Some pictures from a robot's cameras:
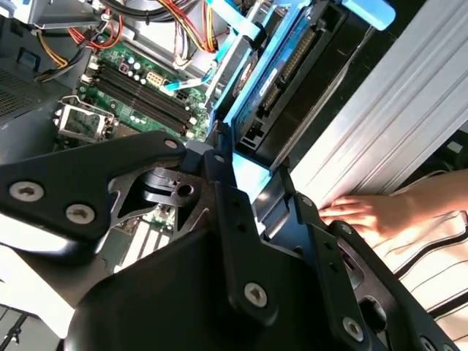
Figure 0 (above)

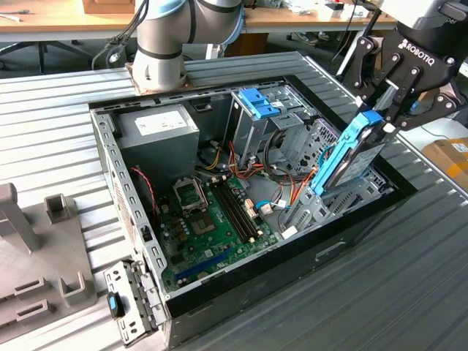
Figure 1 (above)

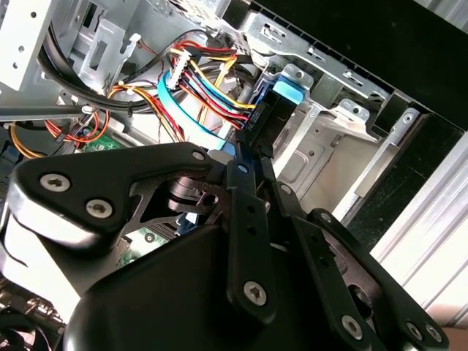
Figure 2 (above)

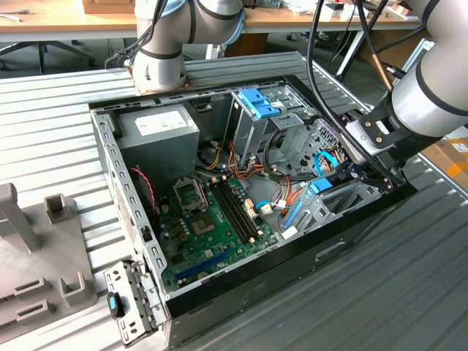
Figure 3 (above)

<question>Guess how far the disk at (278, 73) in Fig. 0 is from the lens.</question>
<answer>Close to 126 millimeters.</answer>
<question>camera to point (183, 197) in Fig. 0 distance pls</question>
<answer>Looks like 111 millimeters.</answer>
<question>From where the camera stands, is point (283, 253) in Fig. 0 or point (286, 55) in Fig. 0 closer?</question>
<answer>Looks like point (283, 253) in Fig. 0.</answer>
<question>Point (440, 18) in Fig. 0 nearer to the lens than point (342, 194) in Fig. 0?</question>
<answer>Yes.</answer>
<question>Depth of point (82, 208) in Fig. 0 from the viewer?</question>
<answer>I'd estimate 67 millimeters.</answer>
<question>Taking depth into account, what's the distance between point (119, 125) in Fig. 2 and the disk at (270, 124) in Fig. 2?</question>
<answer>Just about 222 millimeters.</answer>
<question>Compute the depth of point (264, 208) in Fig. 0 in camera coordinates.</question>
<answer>About 140 millimeters from the camera.</answer>
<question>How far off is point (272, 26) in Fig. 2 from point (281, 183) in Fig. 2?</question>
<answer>approx 79 millimeters</answer>
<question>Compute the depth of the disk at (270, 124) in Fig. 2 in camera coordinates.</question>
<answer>The camera is 170 millimeters from the disk at (270, 124) in Fig. 2.</answer>
